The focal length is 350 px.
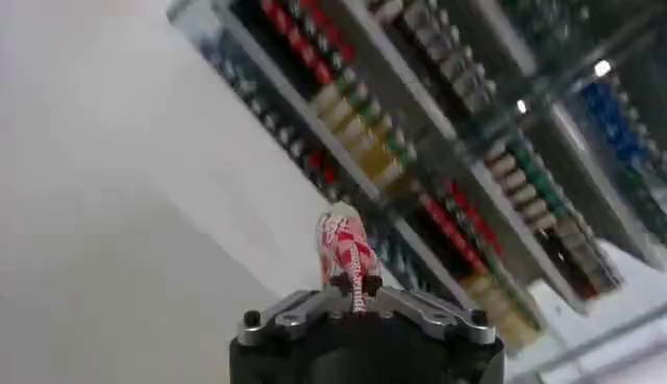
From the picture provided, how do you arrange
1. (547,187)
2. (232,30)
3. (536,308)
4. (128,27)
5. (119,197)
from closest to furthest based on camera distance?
(119,197)
(128,27)
(232,30)
(547,187)
(536,308)

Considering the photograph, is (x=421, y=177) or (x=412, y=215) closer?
(x=421, y=177)

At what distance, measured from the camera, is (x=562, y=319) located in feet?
7.159

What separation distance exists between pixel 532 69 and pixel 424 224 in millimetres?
678

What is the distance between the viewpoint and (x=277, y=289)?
1.115 feet

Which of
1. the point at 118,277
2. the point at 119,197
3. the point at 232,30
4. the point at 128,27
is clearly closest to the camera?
the point at 118,277

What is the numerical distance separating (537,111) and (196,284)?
3.871 feet

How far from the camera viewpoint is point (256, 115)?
1256mm

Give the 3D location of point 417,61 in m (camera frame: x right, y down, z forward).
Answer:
(0.295, -0.482, 1.223)

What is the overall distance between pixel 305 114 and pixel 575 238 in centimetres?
118.4

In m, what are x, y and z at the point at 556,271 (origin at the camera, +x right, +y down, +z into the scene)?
(0.910, 0.309, 1.403)

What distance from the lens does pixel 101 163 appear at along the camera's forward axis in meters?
0.257

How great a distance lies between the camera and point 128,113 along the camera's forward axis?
1.036 ft

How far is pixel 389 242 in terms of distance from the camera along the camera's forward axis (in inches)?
61.12

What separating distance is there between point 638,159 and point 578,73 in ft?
1.641

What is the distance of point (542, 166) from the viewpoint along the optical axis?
132.3 centimetres

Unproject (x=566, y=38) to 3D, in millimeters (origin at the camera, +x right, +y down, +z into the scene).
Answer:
(794, -542, 1167)

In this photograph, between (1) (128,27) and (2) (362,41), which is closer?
(1) (128,27)

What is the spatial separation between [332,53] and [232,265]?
1064 millimetres

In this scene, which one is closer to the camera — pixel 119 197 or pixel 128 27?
pixel 119 197

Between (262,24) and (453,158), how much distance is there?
2.652 ft

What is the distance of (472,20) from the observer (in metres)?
1.295

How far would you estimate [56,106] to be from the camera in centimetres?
25.4
